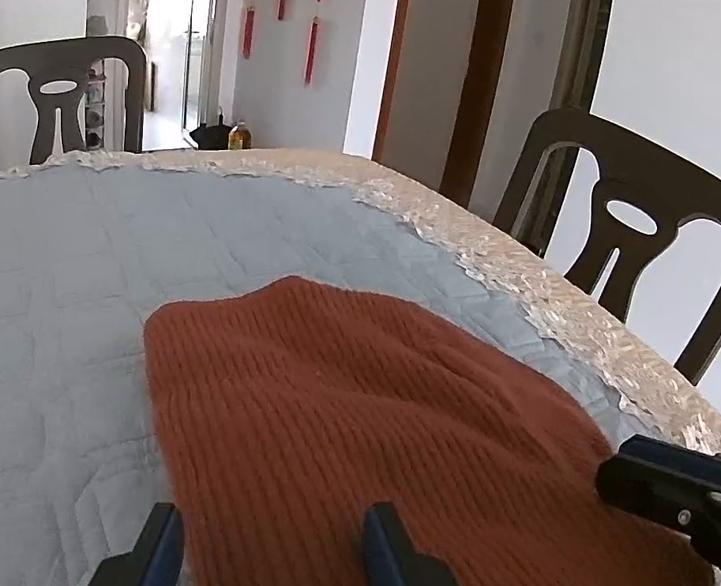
Q: Work out how far the spot at pixel [200, 129] is from the spot at pixel [167, 98].
A: 144 cm
B: 98 cm
A: B
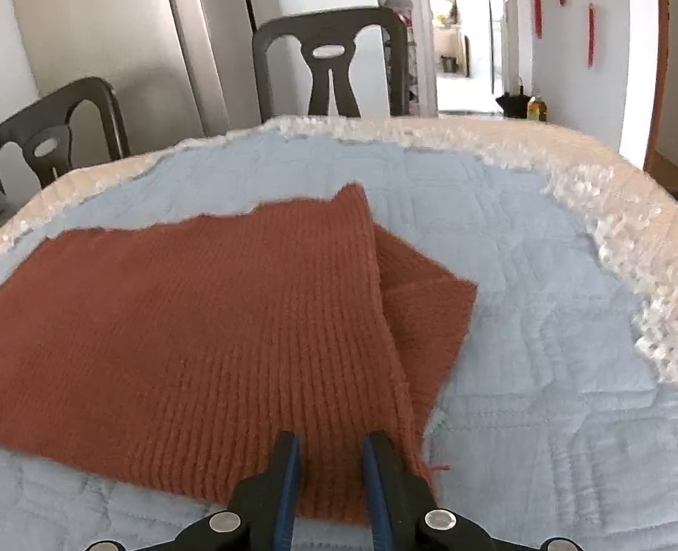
Q: Work out how far the spot at pixel [83, 343] is from the spot at pixel [346, 365].
A: 9 cm
B: 15 cm
A: B
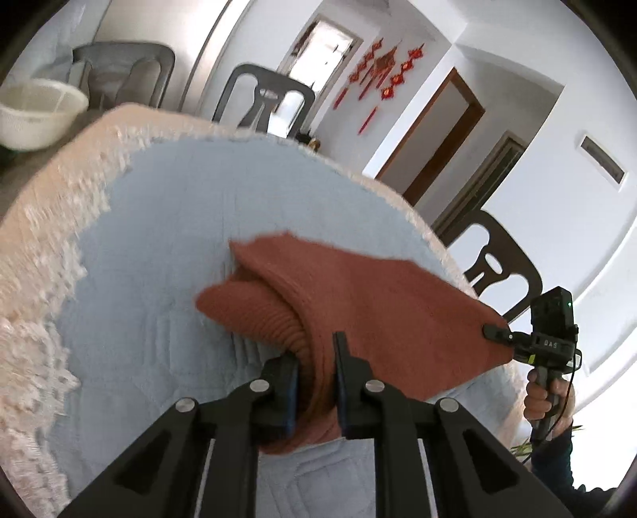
Q: Work out how far the spot at pixel [279, 159] is from the spot at pixel [133, 389].
A: 123 cm
B: 43 cm
C: 207 cm
D: 73 cm
A: B
